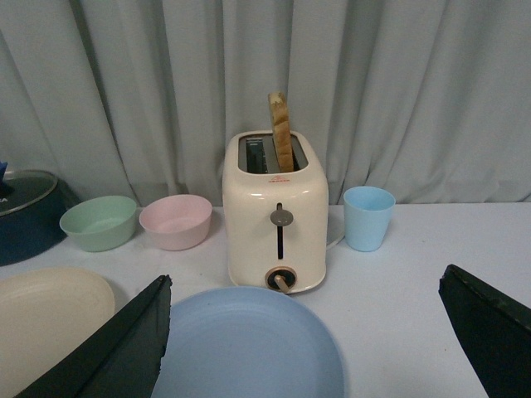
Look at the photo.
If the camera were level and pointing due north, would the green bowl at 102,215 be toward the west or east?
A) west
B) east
A) west
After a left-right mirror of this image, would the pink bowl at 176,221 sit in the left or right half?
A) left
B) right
B) right
